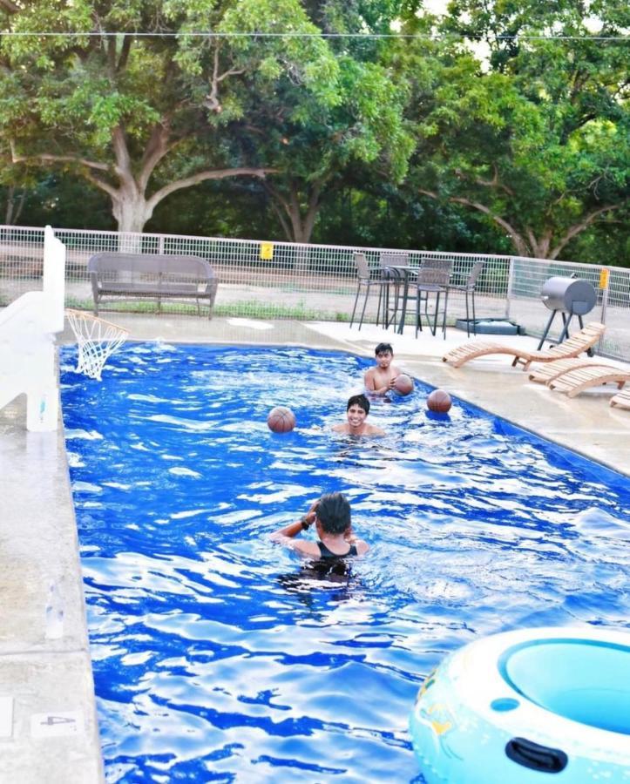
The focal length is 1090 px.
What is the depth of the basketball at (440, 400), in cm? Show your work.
Edges: (426, 401), (452, 401)
Real span ≈ 29.1 cm
Span in pixels = 452 - 426 = 26 px
Distance from the camera = focal length * real span / span in pixels = 1090 * 29.1 / 26 = 1220.0 cm
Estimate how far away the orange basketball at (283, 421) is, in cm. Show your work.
Edges: (266, 420), (295, 420)
Real span ≈ 29.7 cm
Span in pixels = 295 - 266 = 29 px
Distance from the camera = focal length * real span / span in pixels = 1090 * 29.7 / 29 = 1116.3 cm
